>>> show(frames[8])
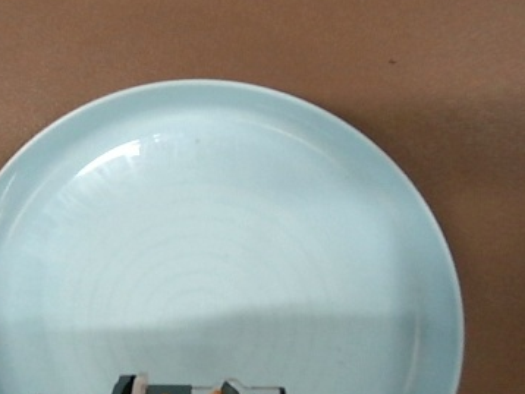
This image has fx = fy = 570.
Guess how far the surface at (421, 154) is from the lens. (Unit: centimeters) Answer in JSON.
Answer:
{"value_cm": 21.6}
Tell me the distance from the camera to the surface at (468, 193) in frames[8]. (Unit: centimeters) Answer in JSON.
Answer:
{"value_cm": 21.8}
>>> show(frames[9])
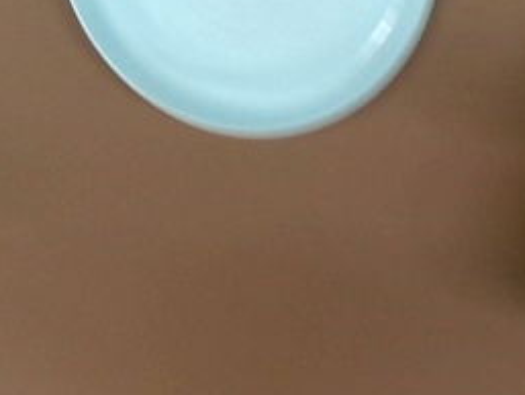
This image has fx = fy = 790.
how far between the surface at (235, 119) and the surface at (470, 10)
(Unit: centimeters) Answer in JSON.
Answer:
{"value_cm": 14.1}
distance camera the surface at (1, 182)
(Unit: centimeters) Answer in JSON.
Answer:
{"value_cm": 47.2}
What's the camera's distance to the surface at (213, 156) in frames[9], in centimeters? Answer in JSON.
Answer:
{"value_cm": 46.3}
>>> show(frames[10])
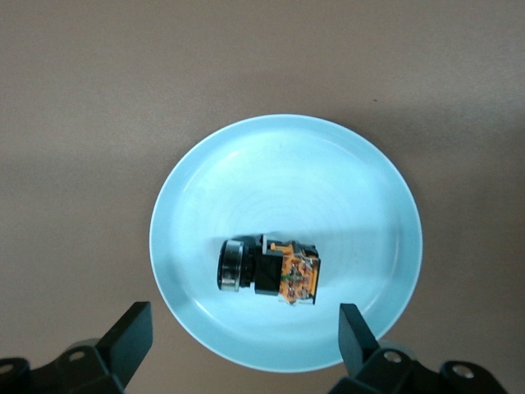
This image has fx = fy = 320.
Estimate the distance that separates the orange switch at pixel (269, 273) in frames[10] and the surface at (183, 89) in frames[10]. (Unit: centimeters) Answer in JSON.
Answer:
{"value_cm": 13.8}
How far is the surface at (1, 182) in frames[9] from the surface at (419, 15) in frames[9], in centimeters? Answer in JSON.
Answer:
{"value_cm": 24.9}
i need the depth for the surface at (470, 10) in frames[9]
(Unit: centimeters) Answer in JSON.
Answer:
{"value_cm": 43.2}
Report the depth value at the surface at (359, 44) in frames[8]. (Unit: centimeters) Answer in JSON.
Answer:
{"value_cm": 21.1}
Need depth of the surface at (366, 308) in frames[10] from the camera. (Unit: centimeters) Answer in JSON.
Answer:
{"value_cm": 23.4}
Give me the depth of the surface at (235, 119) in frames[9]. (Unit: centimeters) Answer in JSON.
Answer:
{"value_cm": 44.2}
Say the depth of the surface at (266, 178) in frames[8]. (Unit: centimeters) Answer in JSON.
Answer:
{"value_cm": 20.8}
